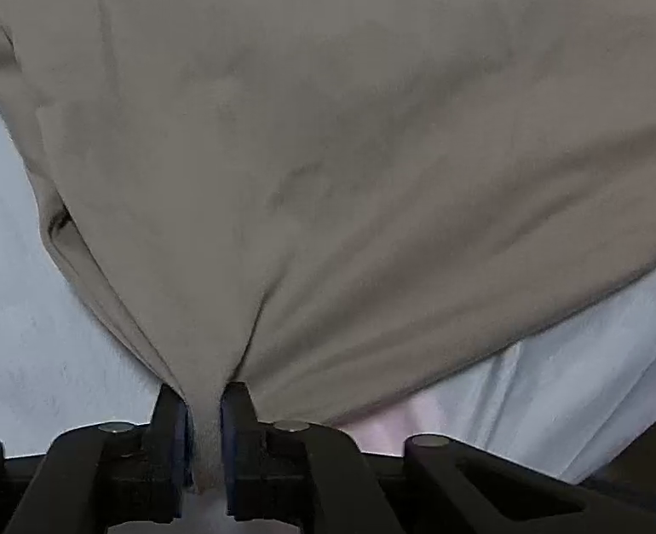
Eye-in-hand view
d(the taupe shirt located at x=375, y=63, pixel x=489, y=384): 4.4 inches.
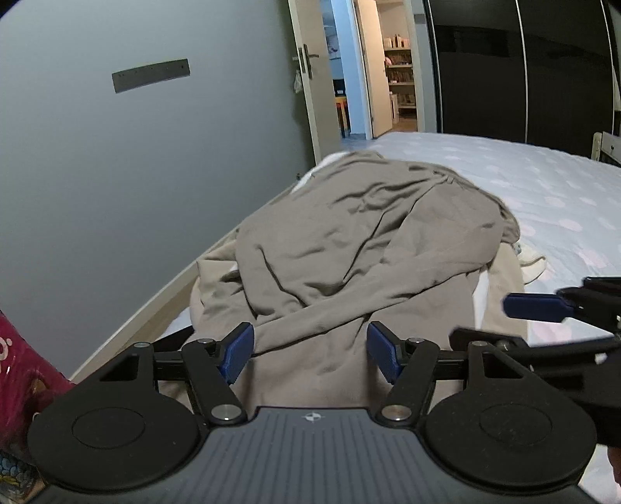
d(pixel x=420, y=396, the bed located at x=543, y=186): 39.0 inches.
